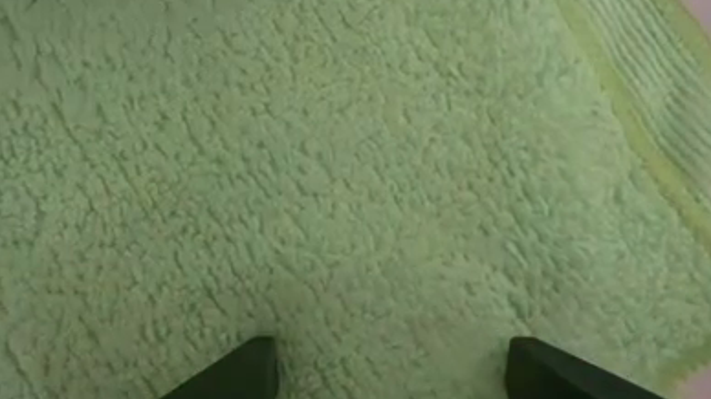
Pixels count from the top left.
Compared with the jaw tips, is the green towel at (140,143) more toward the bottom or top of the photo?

Top

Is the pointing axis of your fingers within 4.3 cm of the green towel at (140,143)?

No

